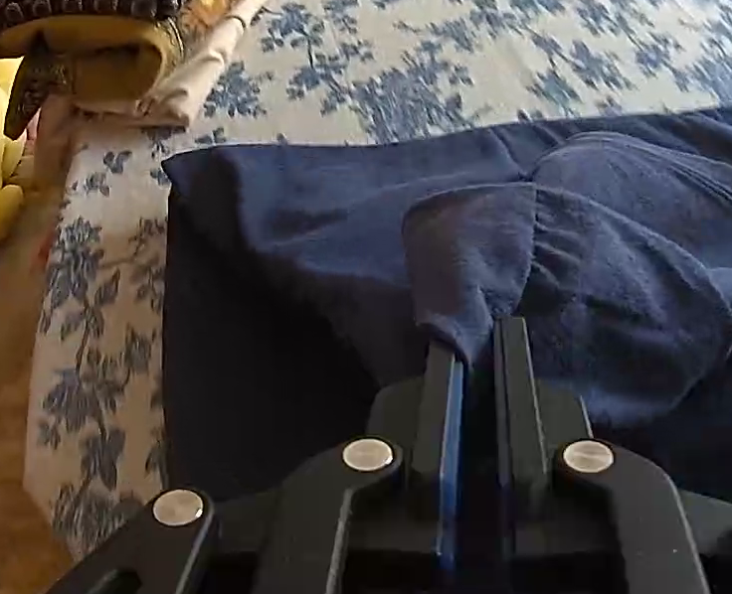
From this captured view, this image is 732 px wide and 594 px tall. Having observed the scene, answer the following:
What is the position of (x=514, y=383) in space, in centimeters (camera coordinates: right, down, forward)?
(2.3, 1.4, 9.4)

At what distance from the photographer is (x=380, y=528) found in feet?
0.241

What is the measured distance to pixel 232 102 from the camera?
32.7 cm

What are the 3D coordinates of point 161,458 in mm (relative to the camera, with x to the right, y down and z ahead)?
(-72, 58, 202)

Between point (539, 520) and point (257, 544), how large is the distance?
35 mm

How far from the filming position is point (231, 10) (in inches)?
12.92

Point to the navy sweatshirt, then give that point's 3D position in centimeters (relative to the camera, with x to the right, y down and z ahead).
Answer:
[692,233], at (9.1, -1.6, 15.4)

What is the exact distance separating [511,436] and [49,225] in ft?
2.090

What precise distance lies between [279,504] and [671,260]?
11.5 cm

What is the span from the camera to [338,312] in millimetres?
151

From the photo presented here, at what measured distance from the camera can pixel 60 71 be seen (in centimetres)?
29.5

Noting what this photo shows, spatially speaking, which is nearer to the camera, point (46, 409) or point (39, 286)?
point (46, 409)

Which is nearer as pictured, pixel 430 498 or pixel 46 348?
pixel 430 498

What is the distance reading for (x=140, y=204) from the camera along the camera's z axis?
28.2 cm

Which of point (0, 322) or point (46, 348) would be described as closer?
point (46, 348)

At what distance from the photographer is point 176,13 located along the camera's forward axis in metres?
0.272

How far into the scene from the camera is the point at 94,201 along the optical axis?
283mm

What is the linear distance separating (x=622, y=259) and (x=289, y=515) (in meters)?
0.107
